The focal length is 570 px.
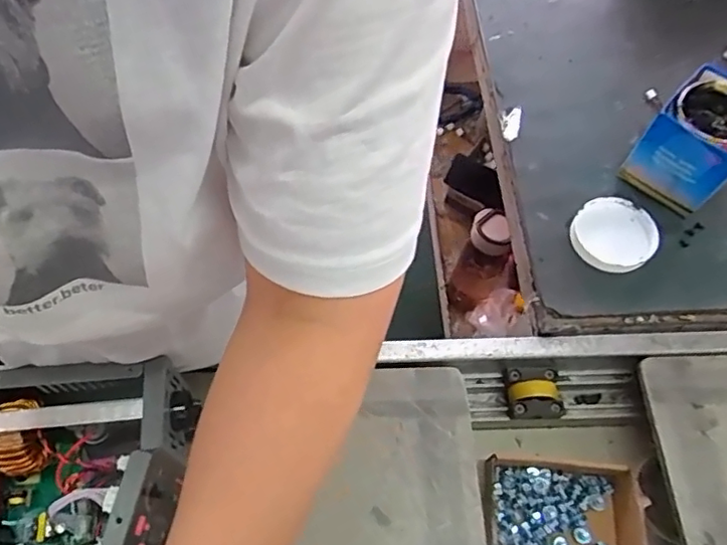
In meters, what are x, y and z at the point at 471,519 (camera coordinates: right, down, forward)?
(0.096, 0.224, 0.516)

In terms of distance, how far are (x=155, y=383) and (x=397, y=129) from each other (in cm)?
27.9

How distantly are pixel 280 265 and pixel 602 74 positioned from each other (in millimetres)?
683

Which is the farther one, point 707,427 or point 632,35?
point 632,35

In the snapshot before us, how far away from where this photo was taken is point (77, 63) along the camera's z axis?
7.36 inches

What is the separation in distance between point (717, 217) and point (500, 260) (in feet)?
1.18

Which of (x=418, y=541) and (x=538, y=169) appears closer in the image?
(x=418, y=541)

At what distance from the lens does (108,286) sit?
11.83 inches

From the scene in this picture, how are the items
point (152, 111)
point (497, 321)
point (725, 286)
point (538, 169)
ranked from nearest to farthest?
point (152, 111) < point (725, 286) < point (538, 169) < point (497, 321)

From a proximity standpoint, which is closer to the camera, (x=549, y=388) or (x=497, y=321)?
(x=549, y=388)

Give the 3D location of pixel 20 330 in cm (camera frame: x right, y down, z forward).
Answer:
(-19.3, 3.3, 30.5)

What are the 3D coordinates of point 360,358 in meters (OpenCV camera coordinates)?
(-0.002, 0.042, 0.276)

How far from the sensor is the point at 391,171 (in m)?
0.23

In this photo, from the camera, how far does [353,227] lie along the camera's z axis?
0.24 metres

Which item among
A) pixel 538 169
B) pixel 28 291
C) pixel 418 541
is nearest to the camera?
pixel 28 291

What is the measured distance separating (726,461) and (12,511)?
0.62 m

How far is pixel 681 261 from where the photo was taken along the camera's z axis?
2.141ft

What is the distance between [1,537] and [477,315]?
76.5 cm

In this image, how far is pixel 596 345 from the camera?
1.949 ft

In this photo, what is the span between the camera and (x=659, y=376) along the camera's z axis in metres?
0.59

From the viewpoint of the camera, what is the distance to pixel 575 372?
626 mm

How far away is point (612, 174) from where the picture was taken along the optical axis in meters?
0.70

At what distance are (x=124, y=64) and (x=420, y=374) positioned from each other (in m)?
0.45
